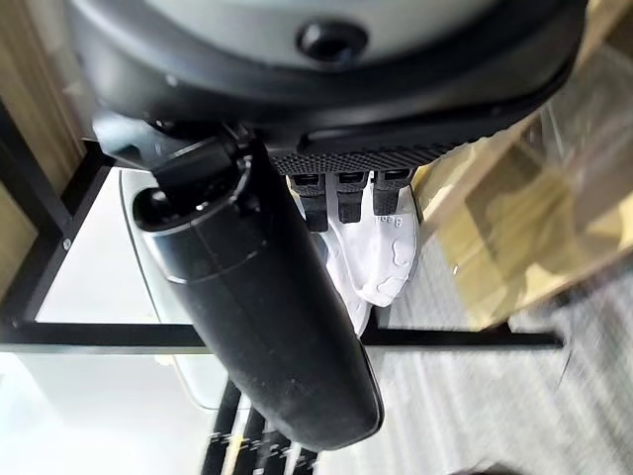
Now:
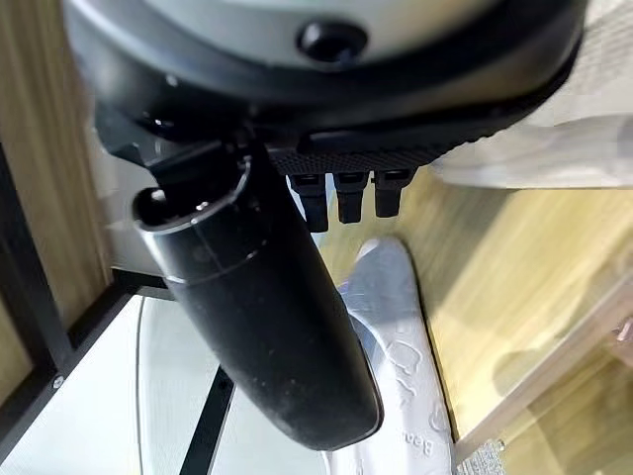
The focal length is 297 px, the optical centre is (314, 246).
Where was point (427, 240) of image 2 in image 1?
hidden
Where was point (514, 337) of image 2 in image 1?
hidden
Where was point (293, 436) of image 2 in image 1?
on the gripper
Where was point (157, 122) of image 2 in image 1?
on the gripper
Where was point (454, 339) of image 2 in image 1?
hidden
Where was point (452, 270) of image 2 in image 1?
hidden
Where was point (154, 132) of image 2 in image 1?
on the gripper
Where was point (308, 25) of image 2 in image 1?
on the gripper
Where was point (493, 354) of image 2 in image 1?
hidden
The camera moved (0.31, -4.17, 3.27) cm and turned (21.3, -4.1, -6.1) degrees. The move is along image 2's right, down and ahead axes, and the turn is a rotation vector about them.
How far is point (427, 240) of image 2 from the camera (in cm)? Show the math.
In image 1: hidden, so can't triangulate
Depth by eye ≈ 22.8 cm
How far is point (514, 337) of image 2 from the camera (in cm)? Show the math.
In image 1: hidden, so can't triangulate
Depth by eye ≈ 14.0 cm
